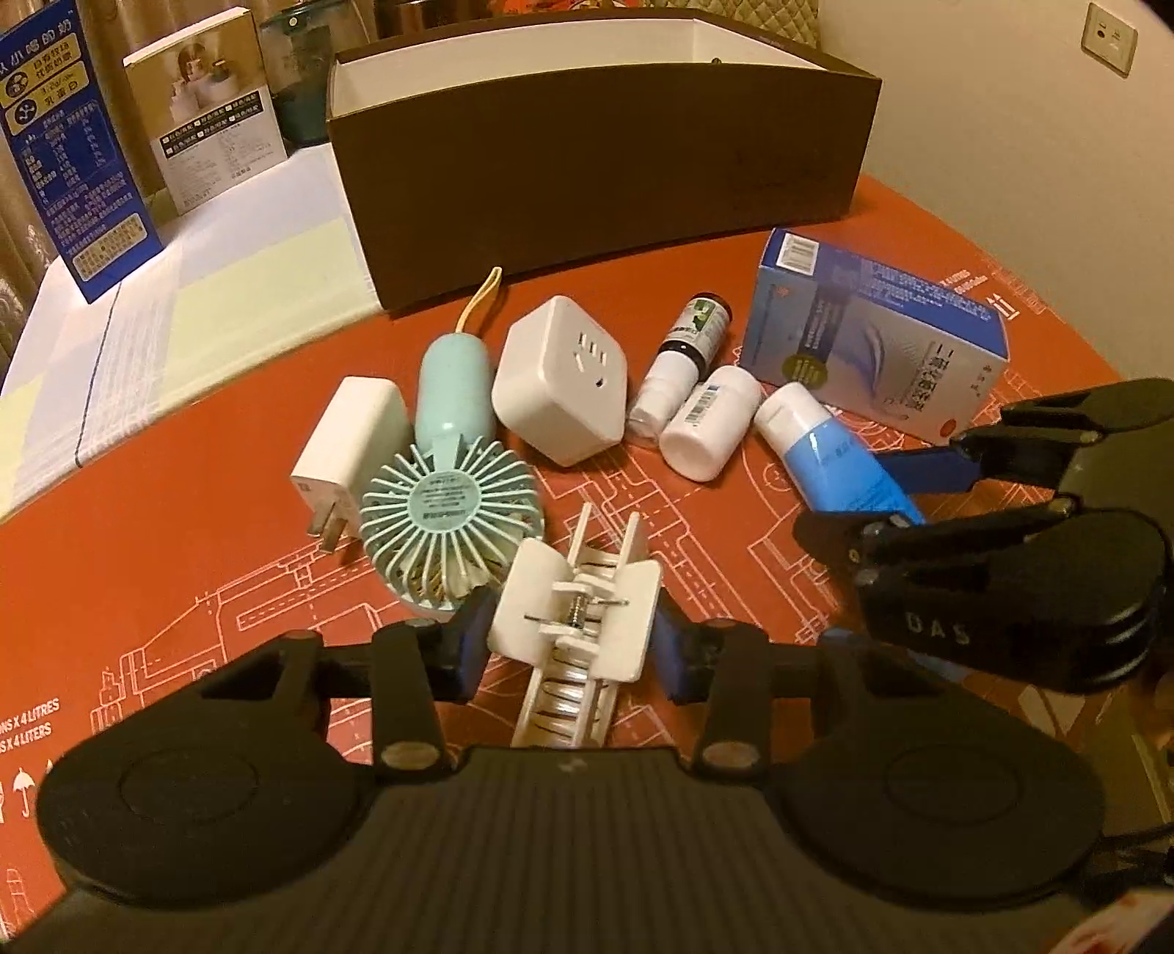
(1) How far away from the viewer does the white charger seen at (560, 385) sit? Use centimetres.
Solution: Around 18.9 centimetres.
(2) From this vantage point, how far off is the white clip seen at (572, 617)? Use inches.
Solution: Depth: 5.6 inches.
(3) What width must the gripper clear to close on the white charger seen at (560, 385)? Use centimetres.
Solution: Close to 6.2 centimetres.
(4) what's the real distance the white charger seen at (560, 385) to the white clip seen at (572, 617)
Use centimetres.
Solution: Roughly 8.3 centimetres in a straight line.
